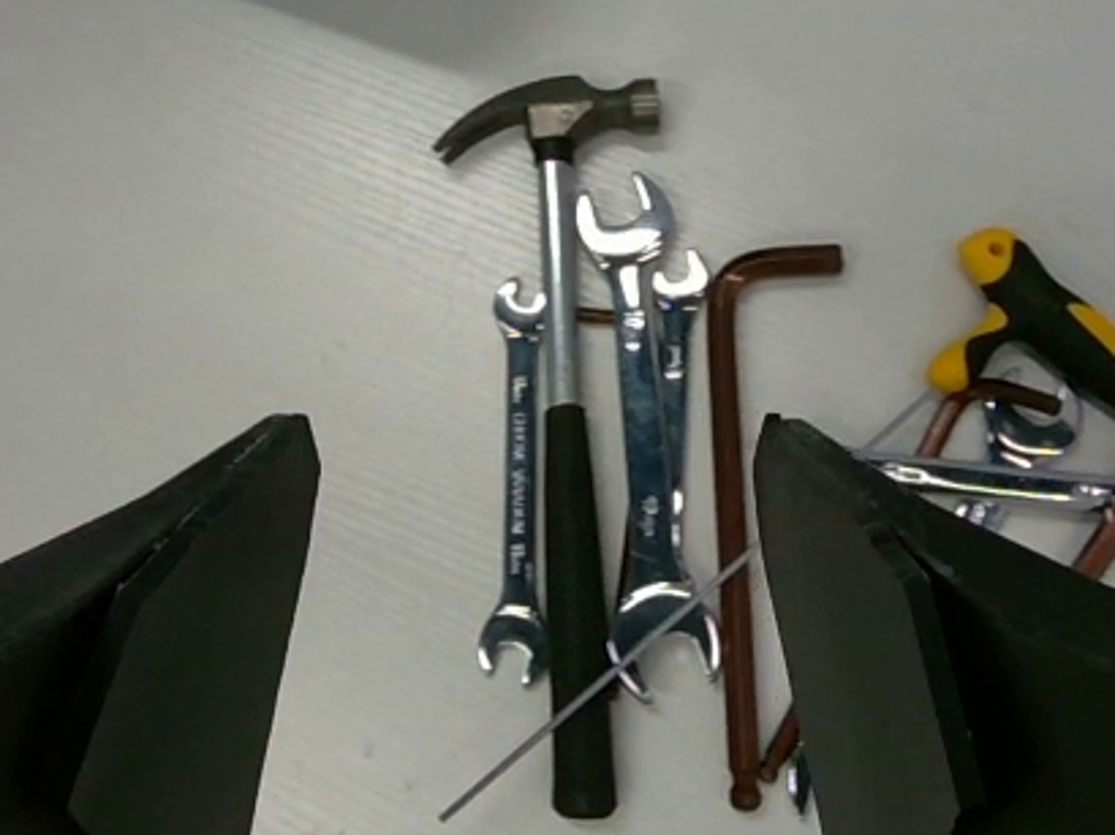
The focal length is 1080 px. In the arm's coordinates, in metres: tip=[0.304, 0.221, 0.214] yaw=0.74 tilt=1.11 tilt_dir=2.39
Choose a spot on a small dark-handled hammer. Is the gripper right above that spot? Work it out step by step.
Small dark-handled hammer: pixel (558, 110)
Spot straight below the gripper: (641, 509)
Gap right in the picture ≈ -0.025 m
Gap up in the picture ≈ 0.136 m
Picture right, in the arm's axes = (cos(yaw), sin(yaw)) = (cos(0.74), sin(0.74)) = (0.738, 0.674)
Picture up, in the arm's axes = (-sin(yaw), cos(yaw)) = (-0.674, 0.738)
Move = gap right × picture right + gap up × picture up = -0.025 × (0.738, 0.674) + 0.136 × (-0.674, 0.738) = (-0.110, 0.084) m
Goal = tip + move = (0.304, 0.221) + (-0.110, 0.084) = (0.194, 0.305) m
Distance to move = √((-0.110)² + 0.084²) = 0.138 m
Lined up (within 0.02 m)? 0.138 ≥ 0.02, so no
